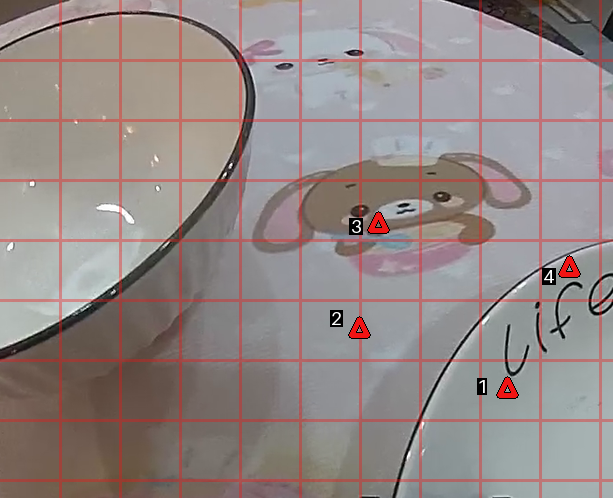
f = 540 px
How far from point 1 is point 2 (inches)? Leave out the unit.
1.9
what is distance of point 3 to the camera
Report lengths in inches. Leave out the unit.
7.1
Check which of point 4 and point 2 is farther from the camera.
point 2
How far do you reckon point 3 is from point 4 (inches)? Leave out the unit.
2.6
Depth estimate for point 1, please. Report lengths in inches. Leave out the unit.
4.9
